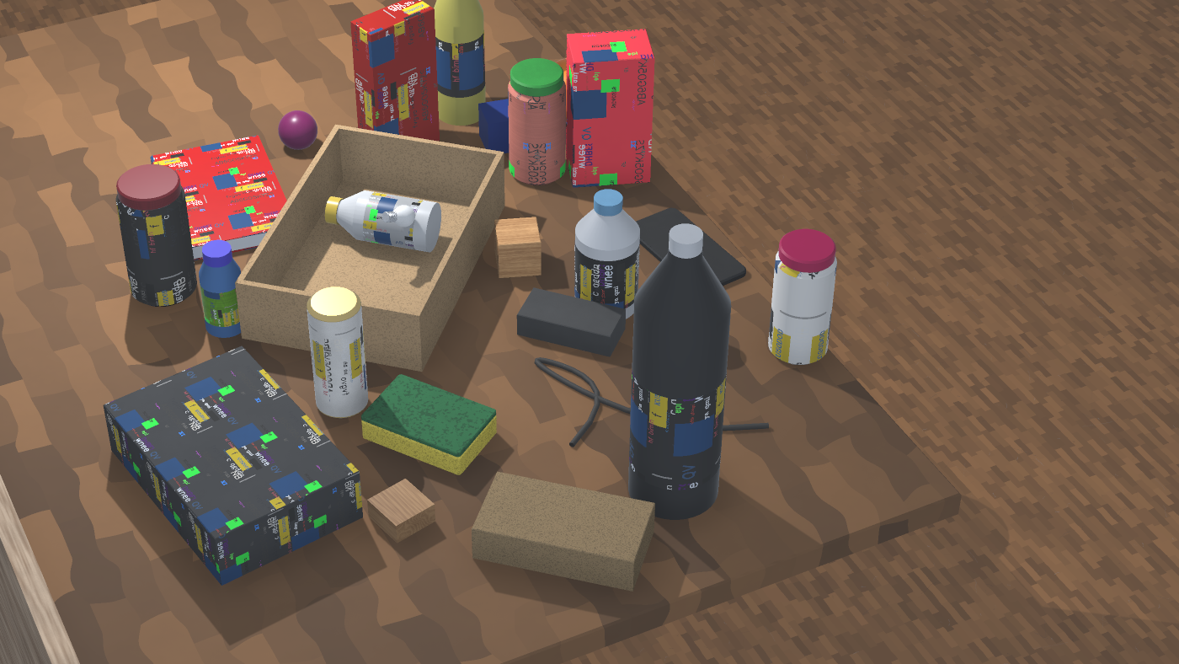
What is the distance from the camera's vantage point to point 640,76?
7.731 ft

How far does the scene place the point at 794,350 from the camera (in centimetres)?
218.7

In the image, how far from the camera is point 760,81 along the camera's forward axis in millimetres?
3858

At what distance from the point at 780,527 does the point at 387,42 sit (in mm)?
742

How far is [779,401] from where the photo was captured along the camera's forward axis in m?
2.162

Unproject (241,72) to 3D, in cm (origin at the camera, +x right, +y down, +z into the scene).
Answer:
(-43.2, -32.2, 262.2)

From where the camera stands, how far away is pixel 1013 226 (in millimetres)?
3529

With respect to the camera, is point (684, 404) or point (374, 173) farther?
point (374, 173)

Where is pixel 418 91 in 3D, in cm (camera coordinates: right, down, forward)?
(-19.7, -27.8, 244.5)

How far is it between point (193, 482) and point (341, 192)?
21.67 inches

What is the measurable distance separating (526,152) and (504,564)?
1.980 ft

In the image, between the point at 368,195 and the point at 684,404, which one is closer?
the point at 684,404

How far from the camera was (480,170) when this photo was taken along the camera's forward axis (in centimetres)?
238.3

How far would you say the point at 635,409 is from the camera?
1973mm

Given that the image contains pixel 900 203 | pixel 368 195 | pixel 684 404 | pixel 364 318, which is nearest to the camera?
pixel 684 404

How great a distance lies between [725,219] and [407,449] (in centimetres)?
153.5

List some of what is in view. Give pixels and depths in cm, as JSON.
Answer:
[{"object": "bottle", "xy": [679, 381], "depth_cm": 191.6}, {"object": "box", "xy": [233, 463], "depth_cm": 199.2}]

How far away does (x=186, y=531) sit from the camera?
1.983m
